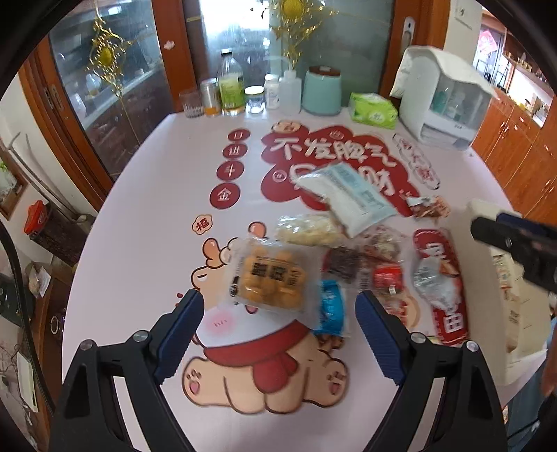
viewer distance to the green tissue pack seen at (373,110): 458 millimetres.
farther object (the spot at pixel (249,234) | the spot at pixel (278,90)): The spot at pixel (278,90).
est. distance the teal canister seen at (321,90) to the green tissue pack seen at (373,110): 147 millimetres.
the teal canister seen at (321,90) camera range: 449 millimetres.
